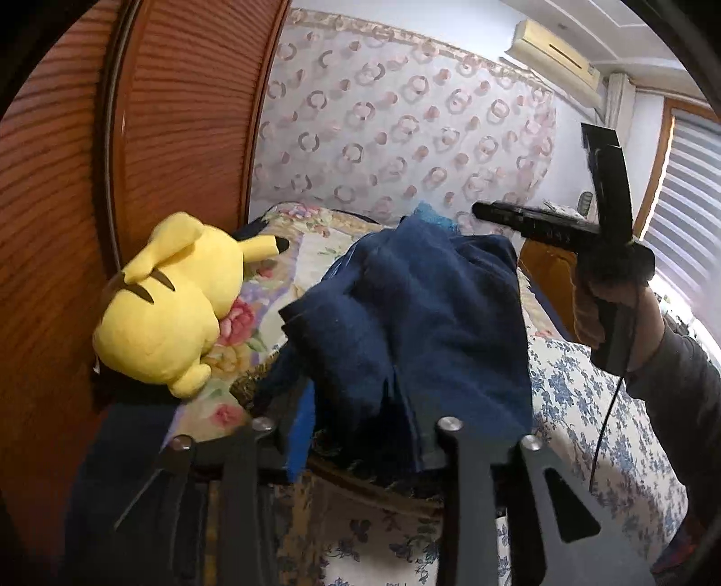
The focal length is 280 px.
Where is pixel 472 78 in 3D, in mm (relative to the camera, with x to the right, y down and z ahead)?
(807, -1555, 1354)

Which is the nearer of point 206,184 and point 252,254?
point 252,254

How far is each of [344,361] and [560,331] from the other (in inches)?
49.71

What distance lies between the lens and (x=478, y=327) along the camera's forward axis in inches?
5.24

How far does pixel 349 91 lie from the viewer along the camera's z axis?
1.469m

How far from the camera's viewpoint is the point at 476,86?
138.5 cm

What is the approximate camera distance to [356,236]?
1196 mm

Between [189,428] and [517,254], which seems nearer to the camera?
[189,428]

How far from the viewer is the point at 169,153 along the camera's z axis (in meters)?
0.438

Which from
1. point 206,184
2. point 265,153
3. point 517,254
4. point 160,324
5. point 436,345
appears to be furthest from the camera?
point 517,254

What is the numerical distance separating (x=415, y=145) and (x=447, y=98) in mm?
445

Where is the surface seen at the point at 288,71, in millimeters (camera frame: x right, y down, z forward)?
(-479, -1554, 1360)

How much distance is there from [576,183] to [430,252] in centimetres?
258.5

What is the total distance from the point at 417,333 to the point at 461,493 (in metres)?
0.087

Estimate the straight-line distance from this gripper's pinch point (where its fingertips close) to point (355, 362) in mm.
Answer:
24

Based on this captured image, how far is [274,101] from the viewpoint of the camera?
58.62 inches

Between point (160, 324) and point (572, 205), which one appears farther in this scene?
point (572, 205)

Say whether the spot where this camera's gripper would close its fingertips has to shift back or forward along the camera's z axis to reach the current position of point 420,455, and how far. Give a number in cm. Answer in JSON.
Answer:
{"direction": "back", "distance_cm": 6.5}

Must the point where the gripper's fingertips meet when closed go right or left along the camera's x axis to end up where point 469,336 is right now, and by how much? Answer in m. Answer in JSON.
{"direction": "right", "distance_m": 0.056}

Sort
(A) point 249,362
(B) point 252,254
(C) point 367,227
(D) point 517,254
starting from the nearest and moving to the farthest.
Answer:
(A) point 249,362 < (B) point 252,254 < (C) point 367,227 < (D) point 517,254

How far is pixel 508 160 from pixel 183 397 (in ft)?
7.440

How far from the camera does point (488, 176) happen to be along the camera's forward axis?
5.790 ft

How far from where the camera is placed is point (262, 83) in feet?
2.380

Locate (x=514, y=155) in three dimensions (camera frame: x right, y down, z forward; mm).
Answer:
(1179, -1085, 1639)

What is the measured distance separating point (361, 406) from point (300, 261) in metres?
0.773

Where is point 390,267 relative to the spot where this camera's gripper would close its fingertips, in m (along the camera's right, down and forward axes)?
(0.018, -0.052, 0.019)

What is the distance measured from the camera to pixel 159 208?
47.2cm
